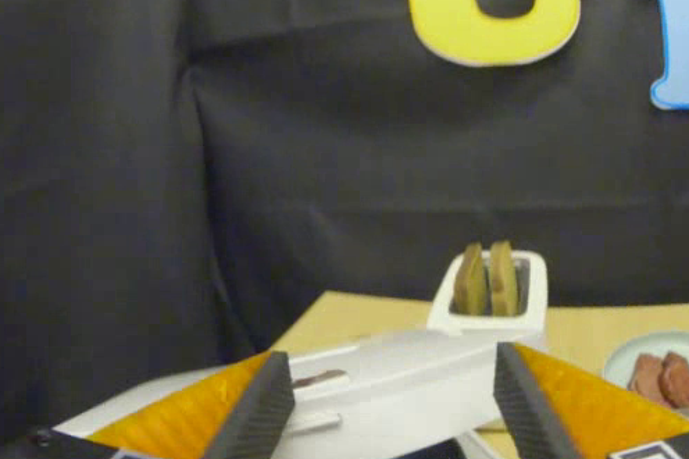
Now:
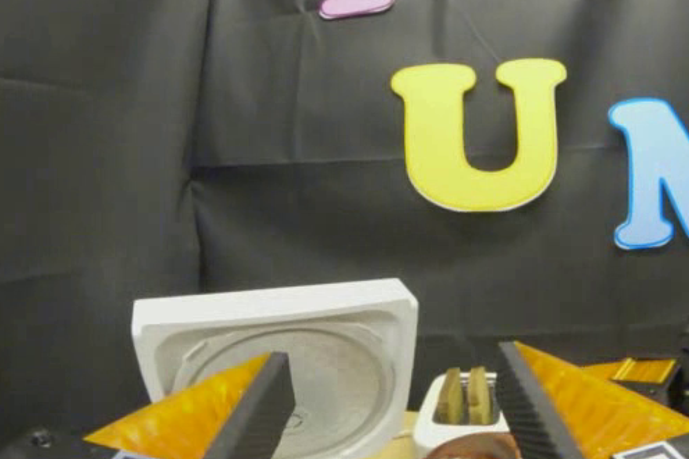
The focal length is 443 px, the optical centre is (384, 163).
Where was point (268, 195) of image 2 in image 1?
[269, 72]
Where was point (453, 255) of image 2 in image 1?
[471, 117]
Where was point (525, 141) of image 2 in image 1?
out of view
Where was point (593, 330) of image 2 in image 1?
[635, 203]
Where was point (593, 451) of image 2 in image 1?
on the gripper
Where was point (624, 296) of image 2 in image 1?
[665, 166]
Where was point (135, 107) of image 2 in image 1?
[119, 0]
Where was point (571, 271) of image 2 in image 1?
[605, 135]
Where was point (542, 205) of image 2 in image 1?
[567, 57]
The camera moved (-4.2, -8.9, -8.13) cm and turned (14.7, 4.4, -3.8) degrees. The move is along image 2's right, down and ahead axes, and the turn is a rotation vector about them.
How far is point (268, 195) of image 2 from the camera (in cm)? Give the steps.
In image 1: (269, 72)
Lens distortion: too large to triangulate
Depth by eye ≈ 101.0 cm
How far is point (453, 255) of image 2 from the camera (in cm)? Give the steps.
In image 1: (471, 117)
Lens distortion: too large to triangulate
Depth by eye ≈ 90.3 cm
